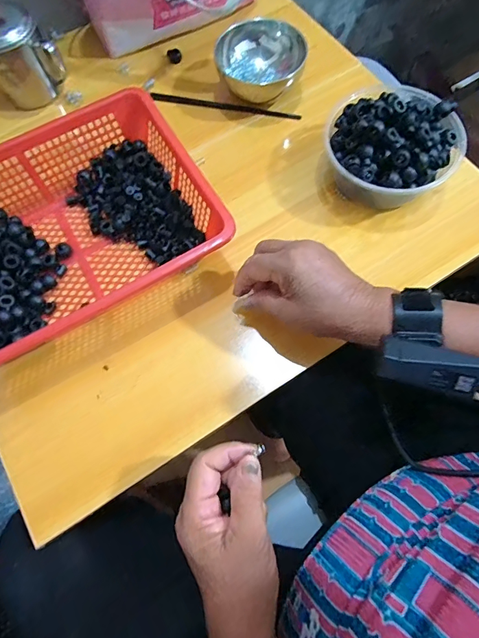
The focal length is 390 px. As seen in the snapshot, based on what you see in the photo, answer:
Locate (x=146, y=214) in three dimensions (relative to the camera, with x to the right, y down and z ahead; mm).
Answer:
(-101, -114, 429)

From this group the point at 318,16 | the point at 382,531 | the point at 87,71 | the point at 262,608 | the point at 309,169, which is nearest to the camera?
the point at 262,608

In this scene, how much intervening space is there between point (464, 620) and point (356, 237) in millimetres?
357

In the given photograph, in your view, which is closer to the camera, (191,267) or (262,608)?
(262,608)

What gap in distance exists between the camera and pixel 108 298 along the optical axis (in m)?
0.424

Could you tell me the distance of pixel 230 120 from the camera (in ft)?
1.652

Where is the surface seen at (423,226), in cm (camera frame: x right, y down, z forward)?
(21.0, -10.6, 45.1)

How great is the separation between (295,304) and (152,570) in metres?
0.270

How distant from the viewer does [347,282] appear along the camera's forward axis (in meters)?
0.327

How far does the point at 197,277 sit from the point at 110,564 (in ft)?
0.933

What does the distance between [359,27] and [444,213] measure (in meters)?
0.662

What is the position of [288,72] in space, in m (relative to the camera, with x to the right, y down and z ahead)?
(0.061, -0.305, 0.486)

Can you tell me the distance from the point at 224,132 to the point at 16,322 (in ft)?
1.088

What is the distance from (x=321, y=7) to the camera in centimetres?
78.5

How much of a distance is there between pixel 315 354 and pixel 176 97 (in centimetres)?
39.4

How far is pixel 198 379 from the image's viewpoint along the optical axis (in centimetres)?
38.9

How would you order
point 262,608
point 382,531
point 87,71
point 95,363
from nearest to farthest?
point 262,608 < point 382,531 < point 95,363 < point 87,71

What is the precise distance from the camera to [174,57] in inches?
21.21

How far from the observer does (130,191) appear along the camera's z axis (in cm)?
43.6

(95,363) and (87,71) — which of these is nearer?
(95,363)

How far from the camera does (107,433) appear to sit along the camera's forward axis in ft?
1.224

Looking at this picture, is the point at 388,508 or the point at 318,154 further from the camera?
the point at 318,154

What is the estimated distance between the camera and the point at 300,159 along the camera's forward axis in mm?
470
